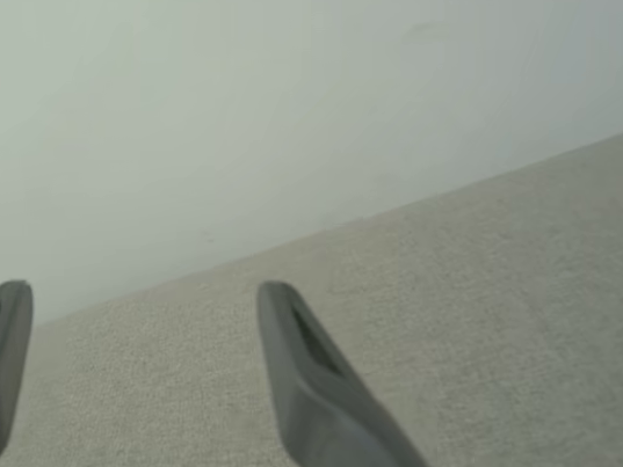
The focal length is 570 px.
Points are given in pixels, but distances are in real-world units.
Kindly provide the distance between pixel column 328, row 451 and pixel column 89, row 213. A string stretched from pixel column 328, row 451 to pixel column 89, row 213 would measure 612 mm.
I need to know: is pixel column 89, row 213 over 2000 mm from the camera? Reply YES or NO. NO
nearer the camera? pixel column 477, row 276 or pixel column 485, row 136 Comparing pixel column 477, row 276 with pixel column 485, row 136, the nearer to the camera is pixel column 477, row 276.
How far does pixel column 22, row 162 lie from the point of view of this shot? The estimated depth of pixel column 22, row 162 from the camera is 593 mm.
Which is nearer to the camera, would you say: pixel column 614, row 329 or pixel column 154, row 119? Of the two, pixel column 614, row 329 and pixel column 154, row 119, the one nearest the camera is pixel column 614, row 329.
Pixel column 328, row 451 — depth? The range from the camera to pixel column 328, row 451 is 80 mm.
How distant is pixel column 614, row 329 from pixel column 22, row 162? The actual distance between pixel column 22, row 162 and pixel column 614, row 329 is close to 557 mm.
